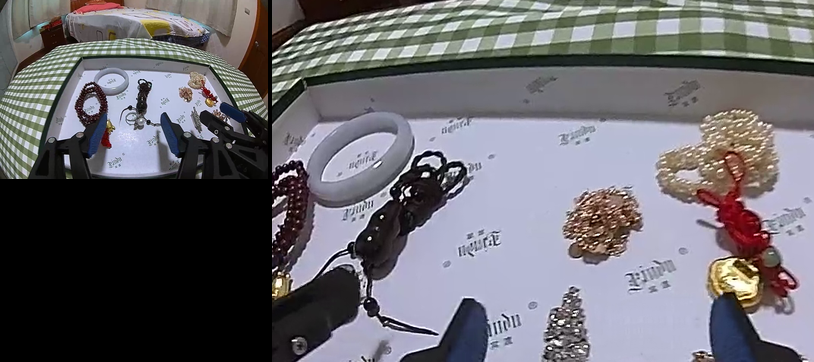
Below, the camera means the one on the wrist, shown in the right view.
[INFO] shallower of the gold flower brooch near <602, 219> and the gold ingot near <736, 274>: the gold ingot
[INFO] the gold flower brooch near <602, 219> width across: 3.2 cm
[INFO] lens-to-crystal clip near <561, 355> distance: 14.8 cm
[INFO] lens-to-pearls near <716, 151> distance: 18.3 cm
